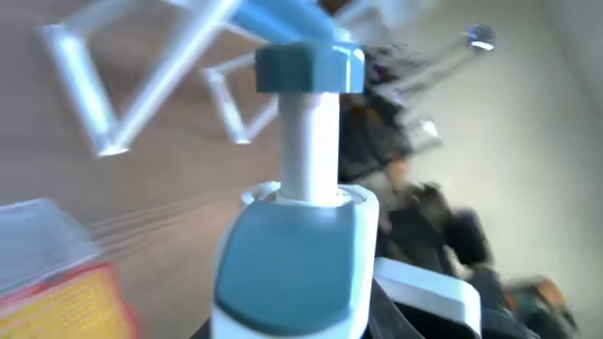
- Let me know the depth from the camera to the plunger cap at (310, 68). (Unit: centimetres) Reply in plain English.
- The plunger cap at (310, 68) appears at a camera distance of 6.4 cm.
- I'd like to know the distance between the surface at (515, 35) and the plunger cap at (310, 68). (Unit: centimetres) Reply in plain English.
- The direct distance between the surface at (515, 35) and the plunger cap at (310, 68) works out to 441.7 cm.
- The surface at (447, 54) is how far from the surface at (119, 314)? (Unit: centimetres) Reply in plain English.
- From the surface at (119, 314) to the surface at (447, 54) it is 417.5 cm.
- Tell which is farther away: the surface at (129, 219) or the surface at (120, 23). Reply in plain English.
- From the camera's viewpoint, the farther of the surface at (129, 219) and the surface at (120, 23) is the surface at (120, 23).
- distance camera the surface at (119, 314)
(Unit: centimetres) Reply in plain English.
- Seen from the camera, the surface at (119, 314) lies at a depth of 26.0 cm.
